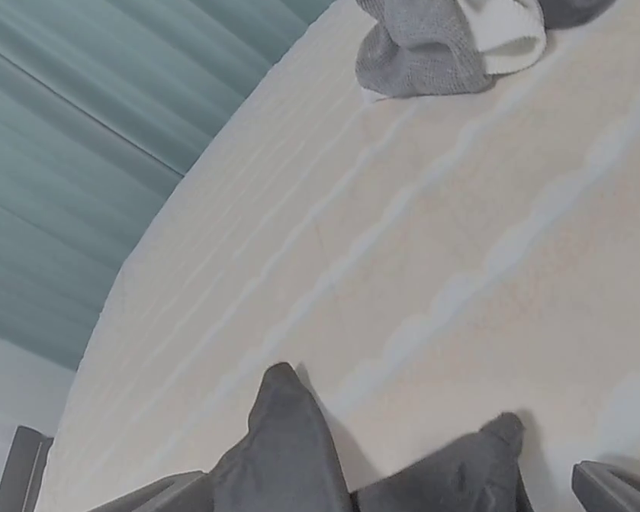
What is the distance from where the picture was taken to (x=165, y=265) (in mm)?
744

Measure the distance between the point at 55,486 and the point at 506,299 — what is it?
1.012 meters

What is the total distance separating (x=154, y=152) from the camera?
63.78 inches

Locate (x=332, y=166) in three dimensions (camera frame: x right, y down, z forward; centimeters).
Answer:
(1.0, -7.3, 32.3)

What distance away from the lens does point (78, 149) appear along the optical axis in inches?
62.31

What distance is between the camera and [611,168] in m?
0.121

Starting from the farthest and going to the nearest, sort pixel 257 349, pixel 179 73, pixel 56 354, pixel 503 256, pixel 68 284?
1. pixel 56 354
2. pixel 68 284
3. pixel 179 73
4. pixel 257 349
5. pixel 503 256

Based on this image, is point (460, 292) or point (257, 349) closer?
point (460, 292)

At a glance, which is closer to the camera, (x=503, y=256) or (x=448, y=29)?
(x=503, y=256)

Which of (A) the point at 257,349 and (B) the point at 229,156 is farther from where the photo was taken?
(B) the point at 229,156

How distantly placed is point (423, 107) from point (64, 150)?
181.3 centimetres

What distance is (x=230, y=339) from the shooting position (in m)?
0.308

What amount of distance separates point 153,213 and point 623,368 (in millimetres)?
1904

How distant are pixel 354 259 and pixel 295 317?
54mm

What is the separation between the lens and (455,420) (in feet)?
0.407

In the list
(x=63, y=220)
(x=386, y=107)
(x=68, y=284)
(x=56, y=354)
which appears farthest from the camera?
(x=56, y=354)

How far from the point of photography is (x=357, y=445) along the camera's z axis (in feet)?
0.500

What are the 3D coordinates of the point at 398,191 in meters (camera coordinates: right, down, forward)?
(0.045, -0.037, 0.226)

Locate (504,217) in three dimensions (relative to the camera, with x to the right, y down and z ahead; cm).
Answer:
(7.6, -1.7, 15.3)

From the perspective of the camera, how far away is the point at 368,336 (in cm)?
18.3

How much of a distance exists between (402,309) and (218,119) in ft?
5.120

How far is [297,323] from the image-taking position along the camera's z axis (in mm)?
239

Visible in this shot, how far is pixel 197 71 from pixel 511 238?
158.0cm
